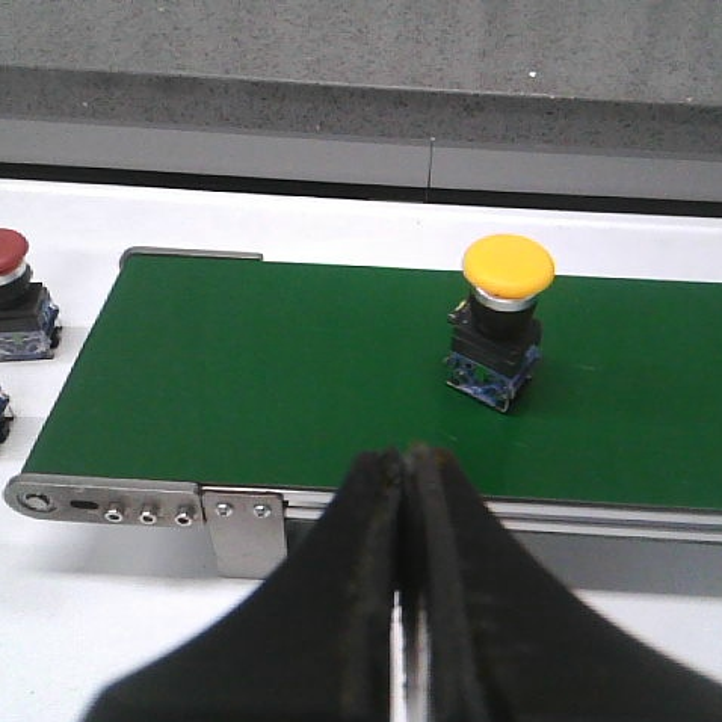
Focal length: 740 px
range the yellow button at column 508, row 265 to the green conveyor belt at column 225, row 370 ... 137 millimeters
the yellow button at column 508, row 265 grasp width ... 38 millimeters
